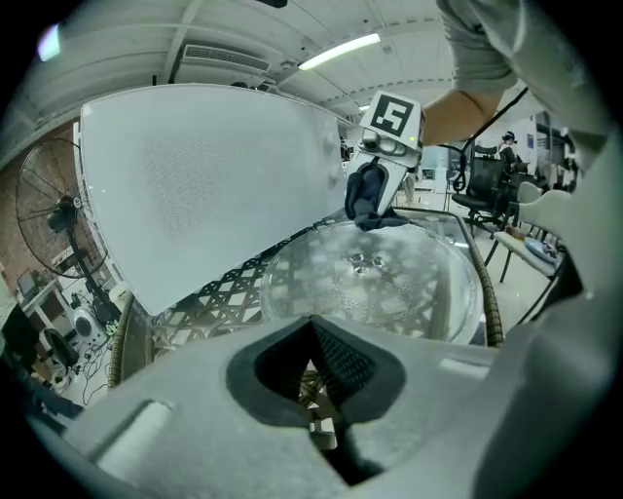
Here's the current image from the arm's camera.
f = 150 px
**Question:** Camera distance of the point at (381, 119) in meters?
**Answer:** Roughly 0.167m

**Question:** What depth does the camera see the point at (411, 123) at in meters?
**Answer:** Roughly 0.149m

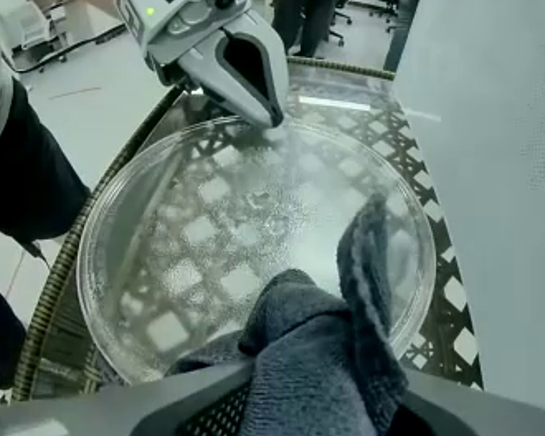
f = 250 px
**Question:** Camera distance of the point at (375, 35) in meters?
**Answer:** Roughly 2.600m

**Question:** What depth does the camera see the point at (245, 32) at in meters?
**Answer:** Roughly 0.188m

